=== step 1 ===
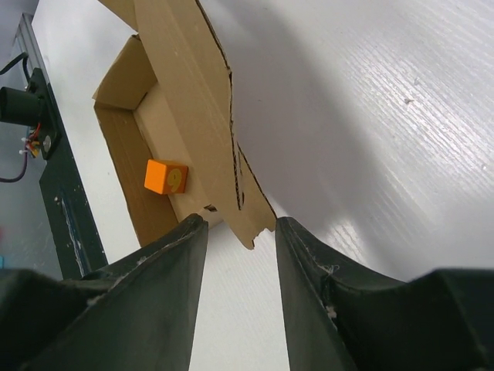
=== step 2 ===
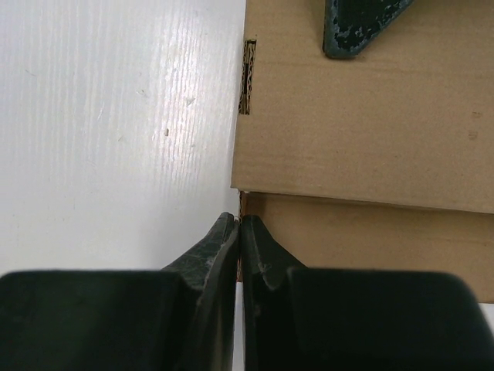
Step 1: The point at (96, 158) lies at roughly 0.436 meters from the camera.
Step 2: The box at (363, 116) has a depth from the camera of 0.115 meters.
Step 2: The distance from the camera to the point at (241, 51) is 0.167 meters.
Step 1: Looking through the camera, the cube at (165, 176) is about 0.287 meters away.
